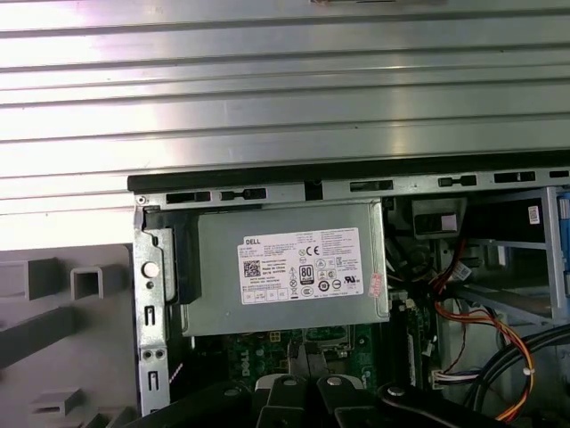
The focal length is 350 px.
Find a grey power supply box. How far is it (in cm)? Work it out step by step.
Location: (304, 267)
Edge pixels: (200, 274), (384, 260)
Size in the image = √((384 - 200)² + (274 - 260)²) = 185 px
Actual size ≈ 11.7 cm
Distance from the camera = focal length · actual size / size in the image = 350 · 11.7 / 185 = 22.1 cm
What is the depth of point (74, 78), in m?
0.383
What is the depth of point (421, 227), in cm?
23.0
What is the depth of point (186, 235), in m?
0.217
